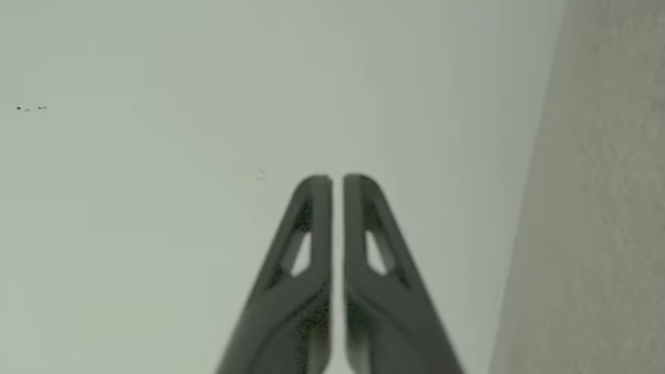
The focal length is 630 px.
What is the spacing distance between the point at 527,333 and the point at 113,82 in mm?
471

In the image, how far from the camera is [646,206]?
26.8cm

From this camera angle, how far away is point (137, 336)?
806 mm

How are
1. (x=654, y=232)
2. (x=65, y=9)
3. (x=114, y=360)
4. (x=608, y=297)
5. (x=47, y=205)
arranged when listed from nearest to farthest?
1. (x=654, y=232)
2. (x=608, y=297)
3. (x=65, y=9)
4. (x=47, y=205)
5. (x=114, y=360)

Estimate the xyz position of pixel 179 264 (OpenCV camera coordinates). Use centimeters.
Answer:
(-18.2, 9.1, 74.7)

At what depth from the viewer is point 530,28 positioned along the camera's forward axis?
619 mm

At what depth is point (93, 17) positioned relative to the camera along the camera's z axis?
61.0 centimetres

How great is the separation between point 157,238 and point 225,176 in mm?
117

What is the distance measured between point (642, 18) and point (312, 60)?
0.41 metres

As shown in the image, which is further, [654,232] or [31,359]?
[31,359]

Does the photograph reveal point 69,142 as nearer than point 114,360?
Yes

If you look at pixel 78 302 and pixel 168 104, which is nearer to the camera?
pixel 168 104

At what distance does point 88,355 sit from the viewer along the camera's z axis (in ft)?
2.71

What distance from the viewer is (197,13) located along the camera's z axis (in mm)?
609

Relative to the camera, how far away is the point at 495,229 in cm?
72.1

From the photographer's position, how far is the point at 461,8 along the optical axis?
607mm

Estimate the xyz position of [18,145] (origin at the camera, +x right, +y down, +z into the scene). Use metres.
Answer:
(-0.338, -0.045, 0.666)

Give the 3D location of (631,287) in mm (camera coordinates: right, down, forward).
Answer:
(135, 45, 283)

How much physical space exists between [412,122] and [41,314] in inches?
20.39

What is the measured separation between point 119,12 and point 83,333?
425 mm

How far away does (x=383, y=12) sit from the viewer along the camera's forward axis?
60.9cm

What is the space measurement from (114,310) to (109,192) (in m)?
0.17

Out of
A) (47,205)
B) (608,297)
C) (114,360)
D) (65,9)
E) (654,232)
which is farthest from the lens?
(114,360)
